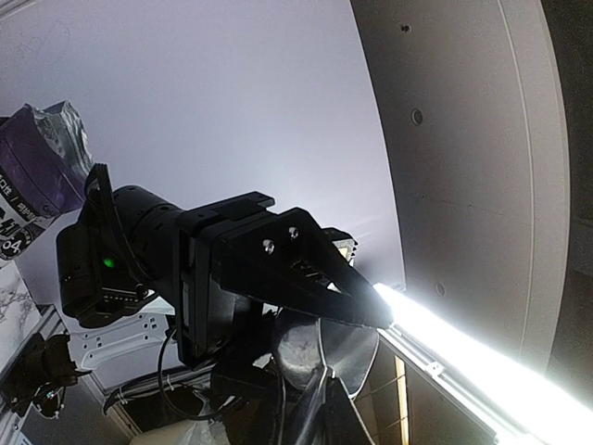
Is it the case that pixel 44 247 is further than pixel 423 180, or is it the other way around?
pixel 423 180

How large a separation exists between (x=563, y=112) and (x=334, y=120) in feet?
3.874

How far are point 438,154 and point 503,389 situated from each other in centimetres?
177.9

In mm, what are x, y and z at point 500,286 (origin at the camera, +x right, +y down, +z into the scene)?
(1268, 365, 1704)

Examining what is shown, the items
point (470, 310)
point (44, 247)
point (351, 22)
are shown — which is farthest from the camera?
point (470, 310)

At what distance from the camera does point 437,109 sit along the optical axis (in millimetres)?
1747

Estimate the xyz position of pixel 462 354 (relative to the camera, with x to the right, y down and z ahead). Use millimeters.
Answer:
(291, 228, 485)

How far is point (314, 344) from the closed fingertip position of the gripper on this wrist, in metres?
0.034

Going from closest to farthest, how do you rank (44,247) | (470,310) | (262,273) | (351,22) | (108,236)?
(262,273)
(108,236)
(44,247)
(351,22)
(470,310)

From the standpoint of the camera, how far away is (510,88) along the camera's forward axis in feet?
4.031

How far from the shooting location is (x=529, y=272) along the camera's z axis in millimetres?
1467

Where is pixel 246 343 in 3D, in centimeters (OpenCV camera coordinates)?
(-3.2, 6.7, 17.2)

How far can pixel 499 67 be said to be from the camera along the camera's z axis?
4.044 feet

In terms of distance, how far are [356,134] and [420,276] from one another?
2032 mm

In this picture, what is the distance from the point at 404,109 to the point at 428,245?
40.42 inches

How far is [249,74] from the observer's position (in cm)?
64.1

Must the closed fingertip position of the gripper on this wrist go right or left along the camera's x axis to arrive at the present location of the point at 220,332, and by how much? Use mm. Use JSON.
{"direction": "left", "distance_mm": 39}

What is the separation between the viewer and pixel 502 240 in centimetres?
160.8

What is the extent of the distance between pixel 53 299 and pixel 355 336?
761mm

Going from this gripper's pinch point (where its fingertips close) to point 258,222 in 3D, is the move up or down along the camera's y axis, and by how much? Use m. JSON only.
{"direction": "up", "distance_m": 0.056}

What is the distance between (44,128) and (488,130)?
183.5 cm

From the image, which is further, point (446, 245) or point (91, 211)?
point (446, 245)

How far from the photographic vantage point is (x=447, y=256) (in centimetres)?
210.6

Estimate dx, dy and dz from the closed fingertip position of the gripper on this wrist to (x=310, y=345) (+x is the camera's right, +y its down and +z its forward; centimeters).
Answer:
(0.3, -0.4, 3.3)

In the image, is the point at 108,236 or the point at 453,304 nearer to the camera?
the point at 108,236

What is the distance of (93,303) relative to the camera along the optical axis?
192 millimetres

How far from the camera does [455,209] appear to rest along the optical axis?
1901 mm
